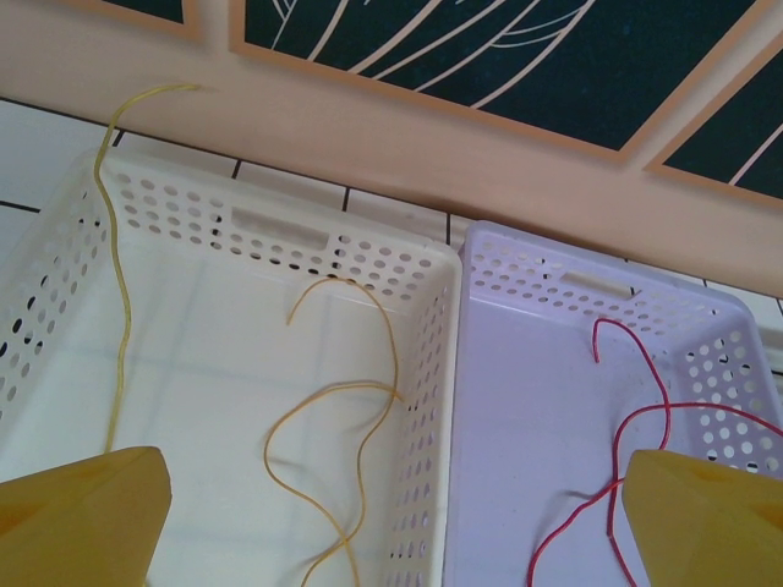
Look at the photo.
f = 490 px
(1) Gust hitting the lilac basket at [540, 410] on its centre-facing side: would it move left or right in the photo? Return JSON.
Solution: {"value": "right"}
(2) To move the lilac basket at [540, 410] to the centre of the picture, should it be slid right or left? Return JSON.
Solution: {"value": "left"}
